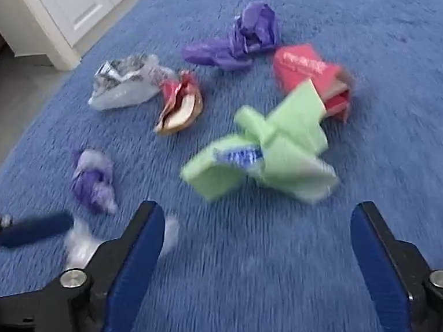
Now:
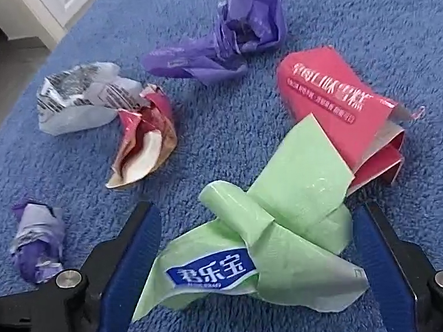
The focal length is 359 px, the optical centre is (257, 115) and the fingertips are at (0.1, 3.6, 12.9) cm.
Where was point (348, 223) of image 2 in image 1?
[322, 137]
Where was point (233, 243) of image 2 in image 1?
[252, 141]
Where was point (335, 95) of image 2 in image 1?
[307, 66]
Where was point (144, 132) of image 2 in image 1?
[182, 96]
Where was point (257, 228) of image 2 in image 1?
[267, 133]
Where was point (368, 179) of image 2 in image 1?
[330, 113]
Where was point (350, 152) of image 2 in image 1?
[321, 95]
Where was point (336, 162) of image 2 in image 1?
[316, 100]
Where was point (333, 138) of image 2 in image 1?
[316, 87]
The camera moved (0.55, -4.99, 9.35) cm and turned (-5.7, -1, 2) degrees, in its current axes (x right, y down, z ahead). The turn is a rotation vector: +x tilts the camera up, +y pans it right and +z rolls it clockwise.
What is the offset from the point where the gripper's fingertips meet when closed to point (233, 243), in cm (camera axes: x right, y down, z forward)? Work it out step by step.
Same point in image 1: (252, 141)
Lens distortion: small
Corrected for the turn = (252, 141) rotated by (5.7, 1, -2) degrees = (259, 105)
Parallax in y = 105 - 243 = -138 px
Pixels from centre = 105 - 115 = -10 px
Depth = (focal length × move down - pixels from centre × move ahead) / parallax = (359 × (-4.99) - (-10) × 9.35) / (-138) = (-1791.41 - (-93.5)) / (-138) = -1697.91 / (-138) = 12.3 cm
Right of the camera ≈ -0.8 cm
Down from the camera ≈ 4.6 cm
Offset = (right, down, depth) - fingertips = (-0.8, 4.6, 12.3) - (0.1, 3.6, 12.9) = (-0.9, 1.0, -0.6) cm
Would the fingertips close on that exact spot? yes
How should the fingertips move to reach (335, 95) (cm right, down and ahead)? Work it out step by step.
Same point in image 1: (307, 66)
Lens distortion: small
Corrected for the turn = (307, 66) rotated by (5.7, 1, -2) degrees = (312, 27)
Parallax in y = 27 - 95 = -68 px
Pixels from centre = 27 - 115 = -88 px
Depth = (focal length × move down - pixels from centre × move ahead) / parallax = (359 × (-4.99) - (-88) × 9.35) / (-68) = (-1791.41 - (-822.8)) / (-68) = -968.61 / (-68) = 14.2 cm
Right of the camera = (x - centre x) × depth / focal length = (335 - 257) × 14.2 / 359 = 3.1 cm
Down from the camera = (y - centre y) × depth / focal length = (95 - 115) × 14.2 / 359 = -0.8 cm
Offset = (right, down, depth) - fingertips = (3.1, -0.8, 14.2) - (0.1, 3.6, 12.9) = (3.0, -4.4, 1.3) cm
Would the fingertips close on that exact spot? no
